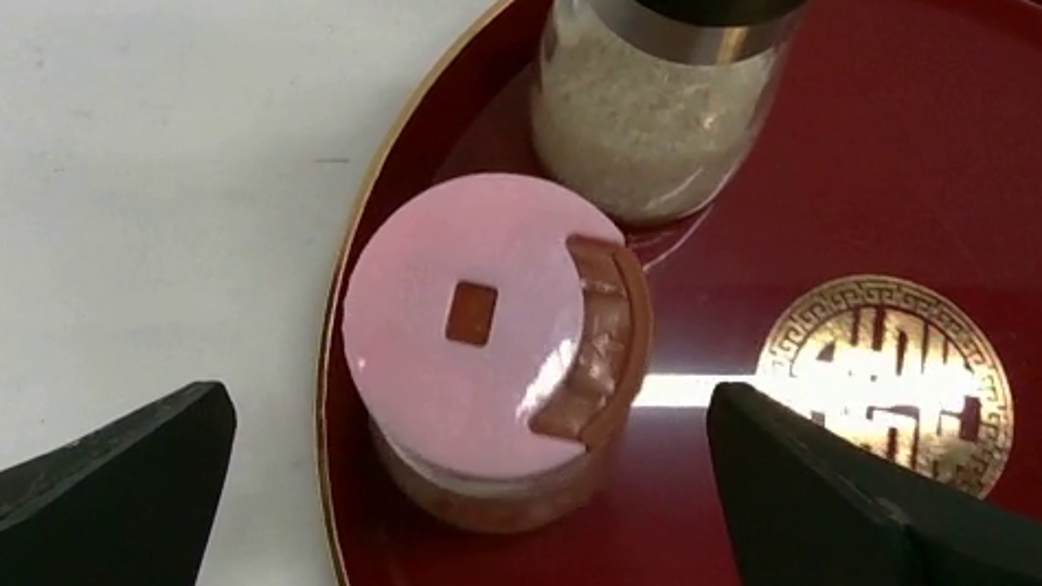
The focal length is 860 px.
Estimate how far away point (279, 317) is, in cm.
24.1
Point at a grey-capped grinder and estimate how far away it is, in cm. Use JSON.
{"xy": [663, 99], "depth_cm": 18.5}
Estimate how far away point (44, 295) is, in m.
0.242
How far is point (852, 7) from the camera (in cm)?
26.5
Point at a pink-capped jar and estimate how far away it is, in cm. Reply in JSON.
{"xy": [474, 330], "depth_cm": 12.7}
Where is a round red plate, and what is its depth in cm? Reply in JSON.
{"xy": [1038, 167], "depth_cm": 25.3}
